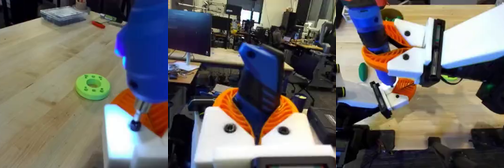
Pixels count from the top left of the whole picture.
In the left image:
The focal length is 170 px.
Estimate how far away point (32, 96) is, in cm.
39.0
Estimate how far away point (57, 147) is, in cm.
30.0
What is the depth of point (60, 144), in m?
0.31
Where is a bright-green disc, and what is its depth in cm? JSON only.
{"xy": [93, 87], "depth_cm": 44.3}
